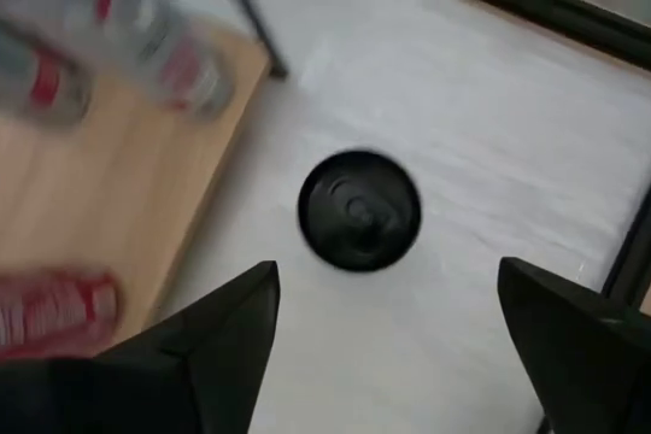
Input: How would the gripper need to translate, in its own coordinates, for its tips to touch the can at x=28, y=84? Use centimetres. No need to be exact.
Output: left: 21 centimetres, up: 5 centimetres, forward: 16 centimetres
